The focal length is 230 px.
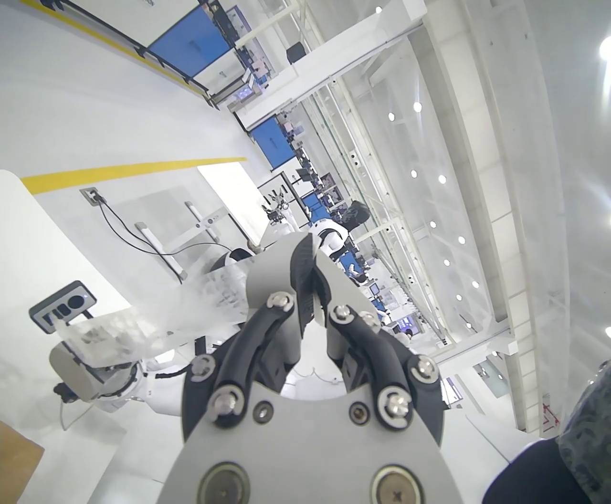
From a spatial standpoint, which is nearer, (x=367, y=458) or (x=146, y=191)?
(x=367, y=458)

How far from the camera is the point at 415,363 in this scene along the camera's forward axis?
0.072 m

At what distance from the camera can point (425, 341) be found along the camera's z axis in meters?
6.249

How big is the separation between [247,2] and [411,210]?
5799 mm

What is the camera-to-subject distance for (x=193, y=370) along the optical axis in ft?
0.230

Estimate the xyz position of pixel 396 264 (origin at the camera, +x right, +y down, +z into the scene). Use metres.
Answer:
(2.456, 0.348, 6.609)

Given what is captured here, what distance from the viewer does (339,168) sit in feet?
21.029

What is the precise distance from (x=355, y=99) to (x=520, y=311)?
19.926 feet

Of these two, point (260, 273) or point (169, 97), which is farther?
point (169, 97)

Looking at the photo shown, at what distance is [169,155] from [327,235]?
1.927m

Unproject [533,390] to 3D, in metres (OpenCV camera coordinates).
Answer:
(5.404, 3.391, 5.045)

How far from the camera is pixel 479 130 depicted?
11.744 feet

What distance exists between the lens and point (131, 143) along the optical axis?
1.862 m

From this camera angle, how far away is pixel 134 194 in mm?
1649

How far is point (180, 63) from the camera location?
3230mm

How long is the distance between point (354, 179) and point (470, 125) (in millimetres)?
3154

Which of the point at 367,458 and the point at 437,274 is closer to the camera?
the point at 367,458

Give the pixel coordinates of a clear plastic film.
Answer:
(158,315)
